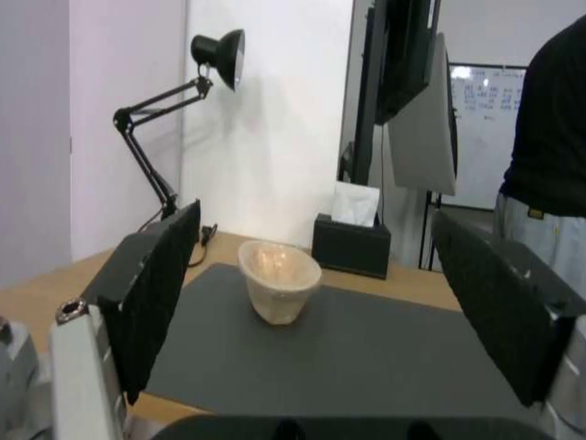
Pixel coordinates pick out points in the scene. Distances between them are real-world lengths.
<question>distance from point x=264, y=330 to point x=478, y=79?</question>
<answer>2742 mm</answer>
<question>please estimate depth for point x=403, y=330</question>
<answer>531 mm</answer>
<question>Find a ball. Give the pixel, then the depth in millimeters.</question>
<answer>ball not found</answer>
